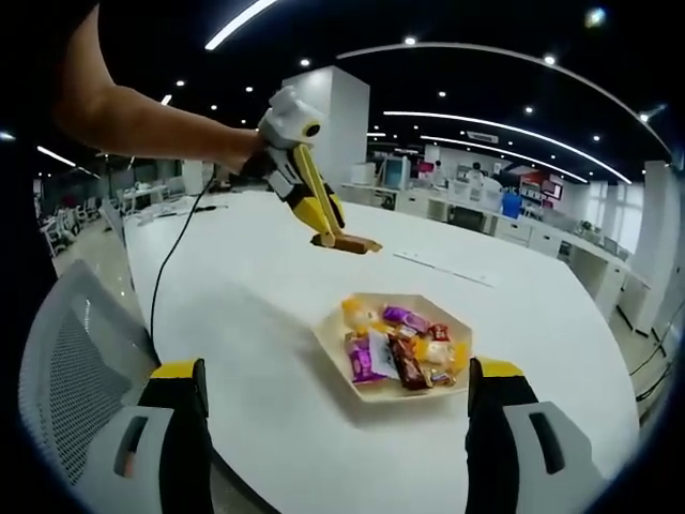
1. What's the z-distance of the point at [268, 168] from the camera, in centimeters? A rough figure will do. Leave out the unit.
26
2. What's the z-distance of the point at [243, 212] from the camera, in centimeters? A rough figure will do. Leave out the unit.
102
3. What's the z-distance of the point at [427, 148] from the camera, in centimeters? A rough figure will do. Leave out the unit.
513
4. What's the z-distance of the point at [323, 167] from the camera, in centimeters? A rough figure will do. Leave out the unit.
279
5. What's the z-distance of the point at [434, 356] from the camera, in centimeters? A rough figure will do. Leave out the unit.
24
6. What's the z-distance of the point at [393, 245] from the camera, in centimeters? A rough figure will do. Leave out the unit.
68
